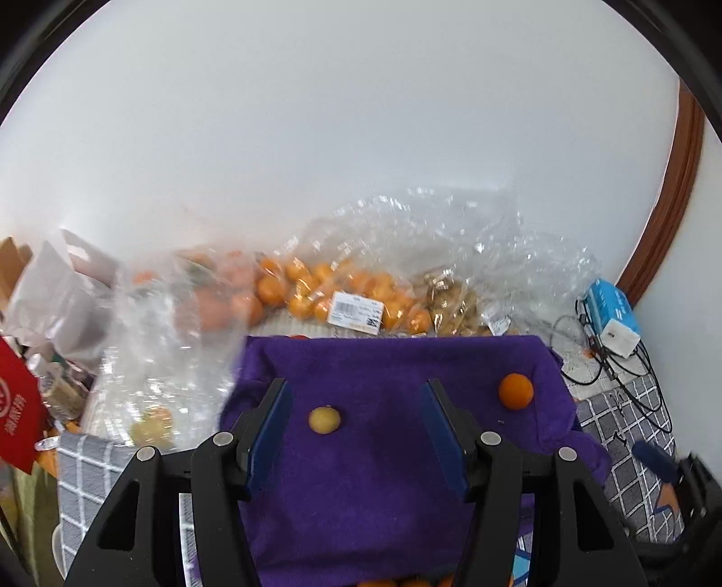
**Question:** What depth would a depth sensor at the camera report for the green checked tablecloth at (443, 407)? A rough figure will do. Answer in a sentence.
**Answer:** I can't spot any green checked tablecloth.

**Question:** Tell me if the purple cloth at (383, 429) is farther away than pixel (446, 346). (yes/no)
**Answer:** no

